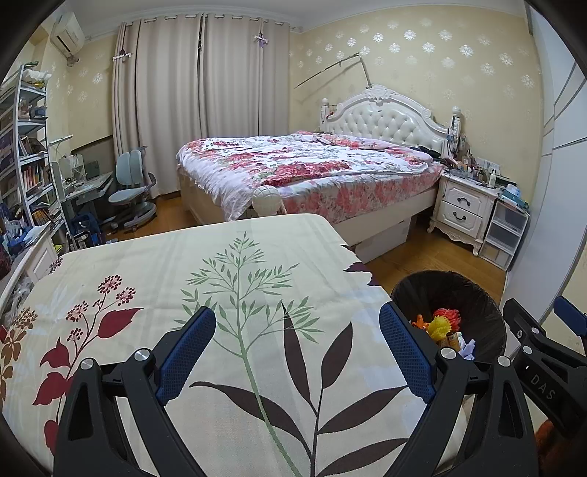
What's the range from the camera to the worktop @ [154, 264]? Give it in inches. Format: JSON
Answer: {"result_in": 14}
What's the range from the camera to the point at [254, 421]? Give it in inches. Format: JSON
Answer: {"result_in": 6}
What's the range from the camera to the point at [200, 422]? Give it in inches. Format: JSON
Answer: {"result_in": 6}
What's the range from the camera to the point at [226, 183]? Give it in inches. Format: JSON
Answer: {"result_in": 31}
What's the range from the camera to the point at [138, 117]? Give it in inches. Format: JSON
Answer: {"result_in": 73}
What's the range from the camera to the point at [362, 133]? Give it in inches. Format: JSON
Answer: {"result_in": 93}
